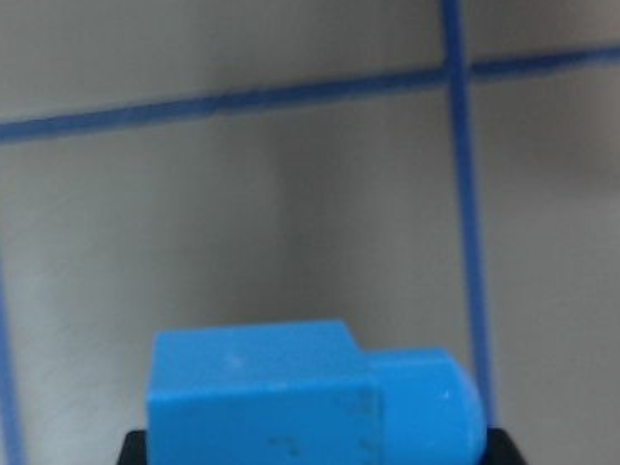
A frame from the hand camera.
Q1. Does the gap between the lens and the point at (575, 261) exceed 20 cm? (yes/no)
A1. yes

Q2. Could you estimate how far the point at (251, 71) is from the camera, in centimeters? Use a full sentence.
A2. The distance between the lens and the point at (251, 71) is 37.6 cm.

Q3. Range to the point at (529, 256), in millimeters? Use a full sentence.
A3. Measured from the camera, the point at (529, 256) is 410 mm away.

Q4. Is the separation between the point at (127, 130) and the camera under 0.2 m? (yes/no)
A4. no

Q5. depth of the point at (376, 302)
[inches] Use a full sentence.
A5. Relative to the camera, the point at (376, 302) sits at a depth of 15.8 in.

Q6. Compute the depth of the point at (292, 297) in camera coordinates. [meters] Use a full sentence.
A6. The camera sees the point at (292, 297) at a depth of 0.396 m.

